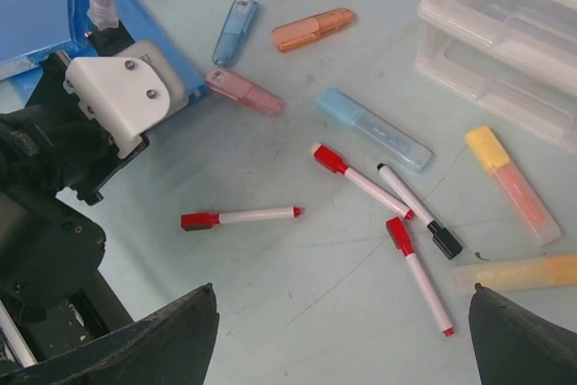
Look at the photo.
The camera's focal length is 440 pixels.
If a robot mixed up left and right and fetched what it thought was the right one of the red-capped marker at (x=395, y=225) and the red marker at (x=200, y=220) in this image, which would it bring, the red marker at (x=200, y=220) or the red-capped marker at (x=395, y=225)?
the red marker

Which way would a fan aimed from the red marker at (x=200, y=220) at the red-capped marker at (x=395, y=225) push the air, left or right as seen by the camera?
right

